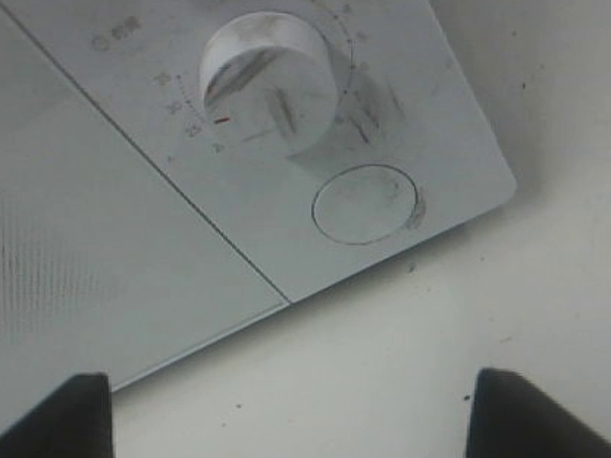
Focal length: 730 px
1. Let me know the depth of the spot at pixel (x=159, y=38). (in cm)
It's roughly 19.5 centimeters from the lens.
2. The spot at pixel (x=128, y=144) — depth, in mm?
It's roughly 218 millimeters from the lens.
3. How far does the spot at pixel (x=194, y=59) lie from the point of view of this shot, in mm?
The depth is 201 millimeters.
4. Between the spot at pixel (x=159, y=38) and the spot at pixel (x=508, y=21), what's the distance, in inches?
Looks like 8.3 inches.
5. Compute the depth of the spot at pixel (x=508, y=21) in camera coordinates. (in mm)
Its depth is about 351 millimeters.
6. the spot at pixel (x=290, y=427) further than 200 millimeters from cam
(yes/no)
yes
